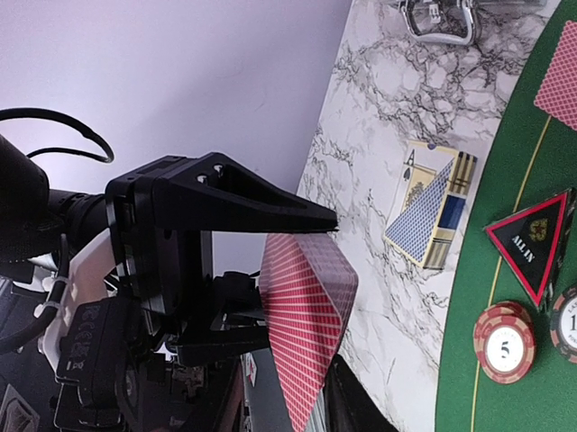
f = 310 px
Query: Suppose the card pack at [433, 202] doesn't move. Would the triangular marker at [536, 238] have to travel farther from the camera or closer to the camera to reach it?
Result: farther
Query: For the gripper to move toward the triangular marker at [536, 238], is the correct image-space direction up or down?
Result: up
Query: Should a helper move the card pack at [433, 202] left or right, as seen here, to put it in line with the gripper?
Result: left
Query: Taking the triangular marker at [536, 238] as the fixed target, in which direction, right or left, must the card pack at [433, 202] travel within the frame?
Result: right
